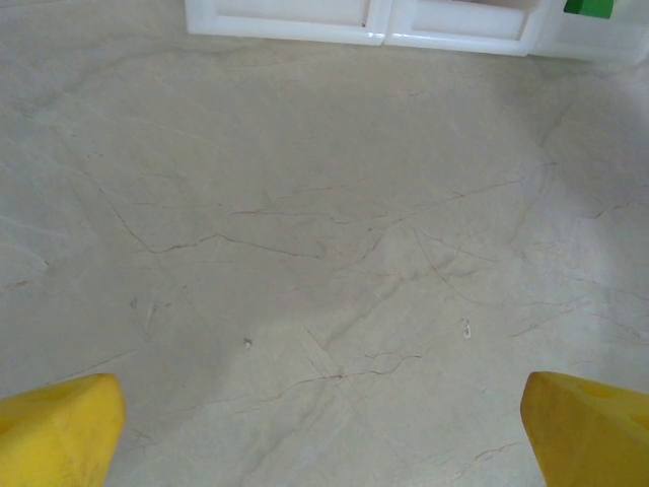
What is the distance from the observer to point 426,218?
26.2 cm

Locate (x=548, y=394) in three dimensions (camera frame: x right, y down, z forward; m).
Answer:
(0.049, 0.032, 0.084)

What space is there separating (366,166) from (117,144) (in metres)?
0.147

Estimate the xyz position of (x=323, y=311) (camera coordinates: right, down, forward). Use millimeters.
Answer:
(3, 38, 226)

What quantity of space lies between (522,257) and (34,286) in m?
0.292

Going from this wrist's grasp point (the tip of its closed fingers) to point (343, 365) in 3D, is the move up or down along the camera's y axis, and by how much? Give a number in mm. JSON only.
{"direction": "down", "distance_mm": 32}

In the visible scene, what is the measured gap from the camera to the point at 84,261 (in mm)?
197

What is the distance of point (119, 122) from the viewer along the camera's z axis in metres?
0.219

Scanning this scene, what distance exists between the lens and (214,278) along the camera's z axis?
8.37 inches

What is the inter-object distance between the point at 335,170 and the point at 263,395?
138 mm

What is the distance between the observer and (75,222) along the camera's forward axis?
0.200 metres

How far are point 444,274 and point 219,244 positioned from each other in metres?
0.141

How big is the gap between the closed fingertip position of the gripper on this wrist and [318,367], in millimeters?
128

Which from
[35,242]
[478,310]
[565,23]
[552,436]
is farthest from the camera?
[565,23]

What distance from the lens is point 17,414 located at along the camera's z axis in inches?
2.78

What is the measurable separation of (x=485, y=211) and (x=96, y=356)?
25.1 cm

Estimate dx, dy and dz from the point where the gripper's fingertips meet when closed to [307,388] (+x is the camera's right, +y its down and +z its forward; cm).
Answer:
(-0.7, 4.1, 12.0)

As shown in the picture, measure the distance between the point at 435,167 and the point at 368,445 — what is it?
0.593ft

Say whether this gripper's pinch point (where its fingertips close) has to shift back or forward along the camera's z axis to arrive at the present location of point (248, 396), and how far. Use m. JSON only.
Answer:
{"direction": "forward", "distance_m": 0.110}

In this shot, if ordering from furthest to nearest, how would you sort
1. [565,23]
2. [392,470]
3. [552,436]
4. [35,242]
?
[565,23]
[392,470]
[35,242]
[552,436]

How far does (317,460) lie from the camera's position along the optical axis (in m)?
0.205

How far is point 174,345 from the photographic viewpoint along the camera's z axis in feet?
0.652

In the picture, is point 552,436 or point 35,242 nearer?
point 552,436

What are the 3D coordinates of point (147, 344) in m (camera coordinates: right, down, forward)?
(-0.084, 0.049, 0.195)

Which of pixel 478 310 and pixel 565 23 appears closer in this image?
pixel 478 310

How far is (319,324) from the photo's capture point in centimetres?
22.3

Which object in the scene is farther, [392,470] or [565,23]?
[565,23]
